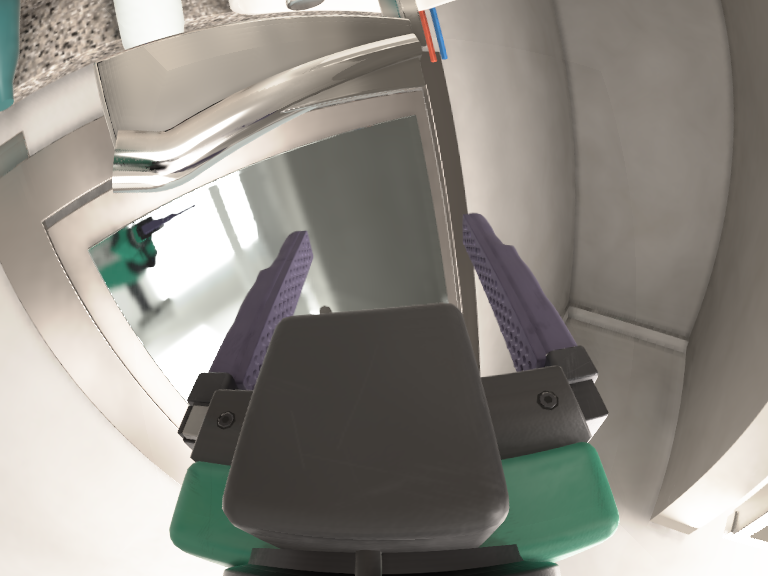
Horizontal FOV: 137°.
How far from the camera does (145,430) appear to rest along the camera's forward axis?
1.150 feet

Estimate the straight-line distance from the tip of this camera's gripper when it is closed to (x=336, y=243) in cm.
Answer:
36.8

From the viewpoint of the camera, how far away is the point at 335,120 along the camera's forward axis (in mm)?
470

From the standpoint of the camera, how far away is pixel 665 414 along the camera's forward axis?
45.66 inches

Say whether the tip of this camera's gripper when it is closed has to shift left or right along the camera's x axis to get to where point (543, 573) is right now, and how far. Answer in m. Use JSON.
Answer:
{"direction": "right", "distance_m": 0.021}

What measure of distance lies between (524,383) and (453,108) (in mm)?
775

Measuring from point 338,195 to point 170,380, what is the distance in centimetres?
38.3

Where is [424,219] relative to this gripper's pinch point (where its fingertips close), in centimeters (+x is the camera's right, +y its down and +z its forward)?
(8.5, -11.7, 49.8)

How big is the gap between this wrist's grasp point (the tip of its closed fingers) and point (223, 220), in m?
0.309

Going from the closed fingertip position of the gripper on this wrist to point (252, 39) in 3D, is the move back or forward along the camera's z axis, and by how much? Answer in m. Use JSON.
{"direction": "back", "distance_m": 0.065}

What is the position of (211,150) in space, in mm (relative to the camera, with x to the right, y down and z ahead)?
(-69, -55, 108)

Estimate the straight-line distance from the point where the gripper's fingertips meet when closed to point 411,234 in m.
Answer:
0.491

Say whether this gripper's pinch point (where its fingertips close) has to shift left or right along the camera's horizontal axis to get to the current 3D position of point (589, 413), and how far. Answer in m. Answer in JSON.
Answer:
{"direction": "right", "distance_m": 0.048}

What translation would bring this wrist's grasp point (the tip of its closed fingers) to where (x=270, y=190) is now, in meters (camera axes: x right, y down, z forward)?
(-0.161, -0.109, 0.252)

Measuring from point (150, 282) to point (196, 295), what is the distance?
6.7 centimetres

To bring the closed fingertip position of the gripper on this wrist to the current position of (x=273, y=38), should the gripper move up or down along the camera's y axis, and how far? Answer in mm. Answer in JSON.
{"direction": "up", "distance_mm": 85}

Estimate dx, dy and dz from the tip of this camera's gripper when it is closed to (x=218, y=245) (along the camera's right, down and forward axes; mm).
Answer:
(-221, -29, 219)

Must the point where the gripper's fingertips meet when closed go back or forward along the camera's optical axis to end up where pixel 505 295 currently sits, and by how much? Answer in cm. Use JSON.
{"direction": "back", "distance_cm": 6.4}

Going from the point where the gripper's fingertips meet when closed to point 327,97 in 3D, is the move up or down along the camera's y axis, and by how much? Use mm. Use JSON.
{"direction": "up", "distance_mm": 66}

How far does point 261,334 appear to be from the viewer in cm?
9.9
